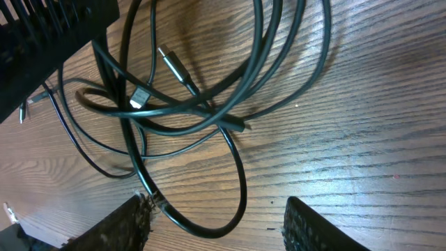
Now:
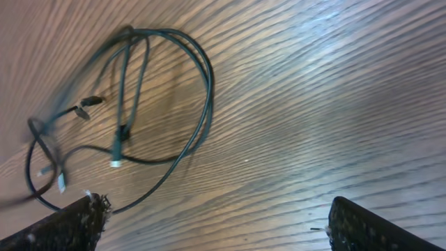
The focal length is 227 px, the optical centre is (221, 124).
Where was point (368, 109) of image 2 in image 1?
out of view
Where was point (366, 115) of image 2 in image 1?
out of view
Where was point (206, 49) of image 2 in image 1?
out of view
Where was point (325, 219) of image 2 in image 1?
[394, 194]
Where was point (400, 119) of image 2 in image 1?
out of view
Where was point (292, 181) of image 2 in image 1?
[360, 141]
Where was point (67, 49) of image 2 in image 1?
out of view
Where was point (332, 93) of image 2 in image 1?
out of view
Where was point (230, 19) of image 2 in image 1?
out of view
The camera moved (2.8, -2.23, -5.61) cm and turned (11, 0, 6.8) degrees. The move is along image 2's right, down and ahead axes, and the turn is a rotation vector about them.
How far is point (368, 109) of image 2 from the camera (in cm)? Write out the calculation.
In image 1: out of view, so can't triangulate
Depth: about 15.4 cm
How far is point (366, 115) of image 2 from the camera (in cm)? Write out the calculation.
In image 1: out of view, so can't triangulate
Depth: about 15.5 cm
